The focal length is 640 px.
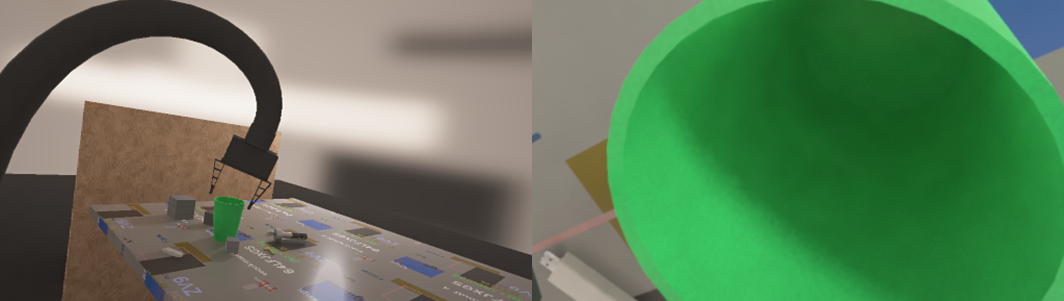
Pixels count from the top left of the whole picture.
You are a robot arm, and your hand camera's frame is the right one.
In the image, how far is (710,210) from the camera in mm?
134

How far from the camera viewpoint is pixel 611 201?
24.0cm

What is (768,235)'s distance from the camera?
0.469 ft

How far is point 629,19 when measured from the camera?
0.202 m

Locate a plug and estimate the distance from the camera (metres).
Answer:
[594,291], 0.254 metres

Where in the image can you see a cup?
[852,173]
